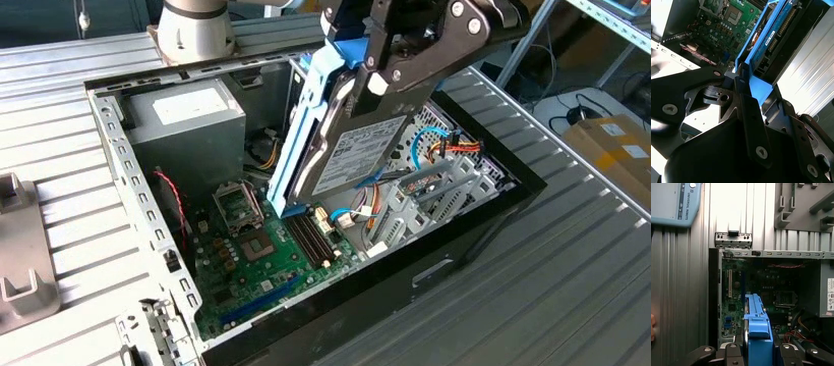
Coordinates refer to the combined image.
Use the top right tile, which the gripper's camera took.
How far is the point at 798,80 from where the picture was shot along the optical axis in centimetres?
50.2

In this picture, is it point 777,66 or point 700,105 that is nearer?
point 700,105

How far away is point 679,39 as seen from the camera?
0.403 m

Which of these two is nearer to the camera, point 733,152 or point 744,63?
point 733,152

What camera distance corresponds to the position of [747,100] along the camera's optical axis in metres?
0.095

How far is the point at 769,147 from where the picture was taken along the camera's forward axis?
0.233 feet

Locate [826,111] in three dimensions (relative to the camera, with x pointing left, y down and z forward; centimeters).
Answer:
(-82.7, 19.4, 145.3)

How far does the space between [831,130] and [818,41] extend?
57.03 inches

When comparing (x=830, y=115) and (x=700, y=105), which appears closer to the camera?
(x=700, y=105)

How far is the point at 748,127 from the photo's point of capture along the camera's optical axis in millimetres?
76

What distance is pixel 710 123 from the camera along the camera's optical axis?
639mm

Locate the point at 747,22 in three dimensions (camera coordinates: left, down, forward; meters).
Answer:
(-0.015, -0.194, 0.423)

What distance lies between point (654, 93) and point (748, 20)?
1.332ft

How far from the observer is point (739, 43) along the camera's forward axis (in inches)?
17.84

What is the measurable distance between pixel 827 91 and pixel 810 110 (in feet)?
0.291

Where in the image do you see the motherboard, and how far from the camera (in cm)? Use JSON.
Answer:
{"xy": [729, 15], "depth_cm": 41.9}

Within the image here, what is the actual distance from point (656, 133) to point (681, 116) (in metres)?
0.012

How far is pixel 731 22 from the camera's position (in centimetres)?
42.6
